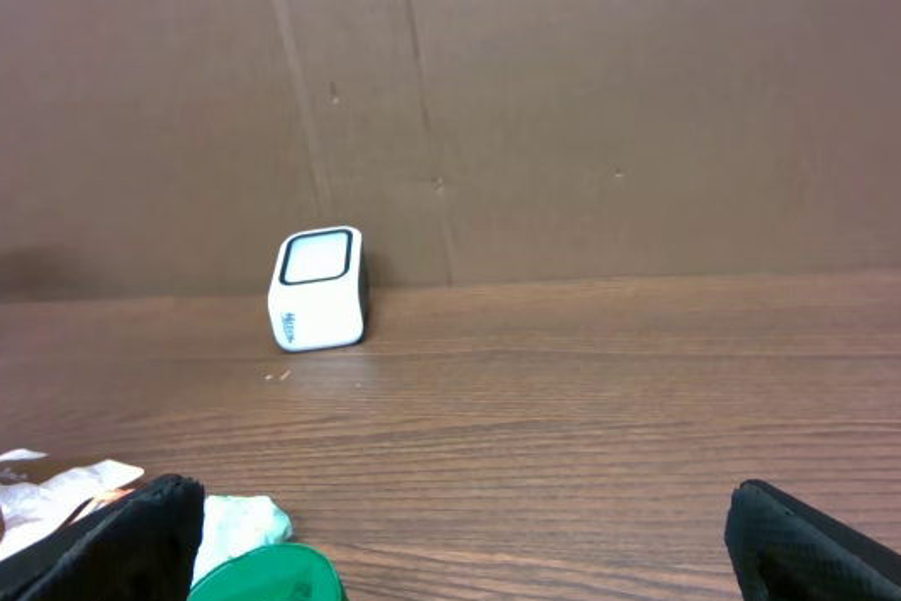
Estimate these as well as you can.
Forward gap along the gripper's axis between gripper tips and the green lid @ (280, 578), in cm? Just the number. 7.4
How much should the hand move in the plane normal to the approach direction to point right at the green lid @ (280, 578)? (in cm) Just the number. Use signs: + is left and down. +7.2, +11.1
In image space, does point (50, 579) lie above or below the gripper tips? below
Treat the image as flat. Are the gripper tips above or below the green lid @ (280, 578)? above
